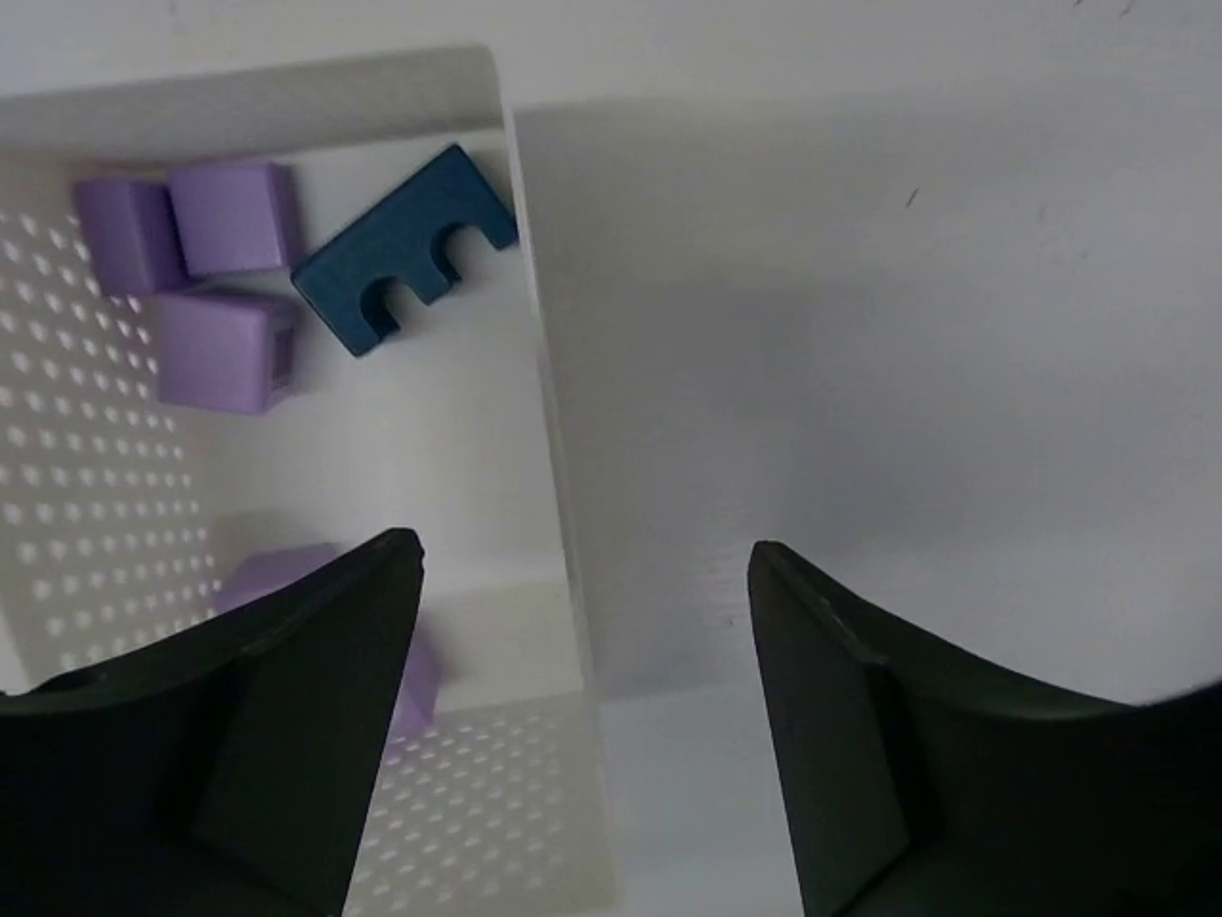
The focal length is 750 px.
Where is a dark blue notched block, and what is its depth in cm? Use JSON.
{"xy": [392, 243], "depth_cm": 22.4}
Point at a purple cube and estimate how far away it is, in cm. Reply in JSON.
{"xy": [235, 209], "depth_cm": 22.5}
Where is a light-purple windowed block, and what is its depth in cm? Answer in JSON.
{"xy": [128, 230], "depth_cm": 21.3}
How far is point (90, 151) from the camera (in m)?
0.205
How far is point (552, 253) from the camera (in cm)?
24.4
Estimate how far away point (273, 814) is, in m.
0.087
